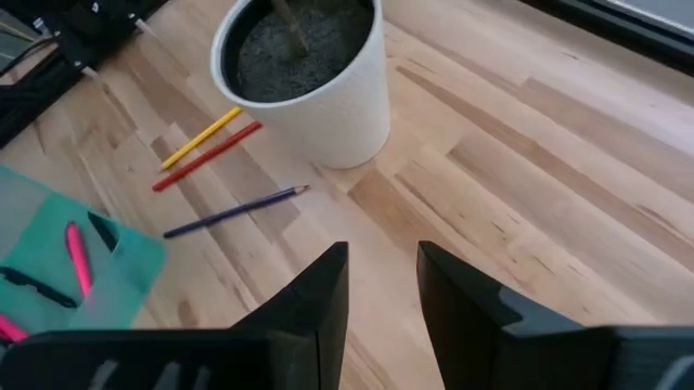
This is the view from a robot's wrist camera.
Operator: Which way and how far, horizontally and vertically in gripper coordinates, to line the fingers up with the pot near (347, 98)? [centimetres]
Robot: It's 1.5 cm to the left and 3.4 cm up in the gripper's frame.
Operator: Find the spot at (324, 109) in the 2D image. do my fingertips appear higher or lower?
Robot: The fingertips are lower in the 2D image.
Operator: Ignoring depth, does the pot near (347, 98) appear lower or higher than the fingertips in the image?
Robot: In the image, the pot near (347, 98) appears higher than the fingertips.
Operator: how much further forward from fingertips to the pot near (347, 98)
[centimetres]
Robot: 15.3 cm forward.
